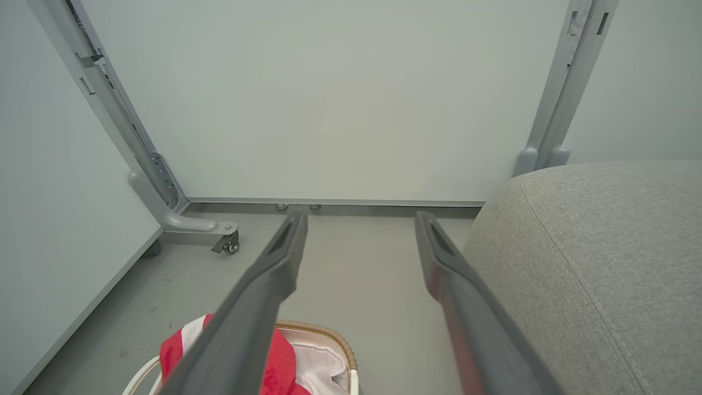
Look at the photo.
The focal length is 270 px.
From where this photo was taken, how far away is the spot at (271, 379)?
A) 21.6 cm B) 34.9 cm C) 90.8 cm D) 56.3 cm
B)
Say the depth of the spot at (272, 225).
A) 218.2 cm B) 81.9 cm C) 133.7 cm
B)
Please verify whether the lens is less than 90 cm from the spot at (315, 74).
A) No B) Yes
B)
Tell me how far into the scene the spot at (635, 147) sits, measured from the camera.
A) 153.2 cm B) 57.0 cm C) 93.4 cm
B)
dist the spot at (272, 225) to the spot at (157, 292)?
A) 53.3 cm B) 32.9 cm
B)
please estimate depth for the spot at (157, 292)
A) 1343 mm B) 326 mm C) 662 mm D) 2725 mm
C)
